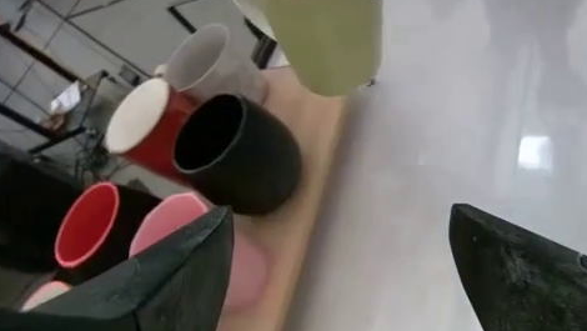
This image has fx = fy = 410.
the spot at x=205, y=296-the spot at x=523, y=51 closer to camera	the spot at x=205, y=296
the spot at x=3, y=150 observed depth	208 centimetres
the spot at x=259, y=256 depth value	38 centimetres
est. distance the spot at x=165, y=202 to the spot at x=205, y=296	30 centimetres
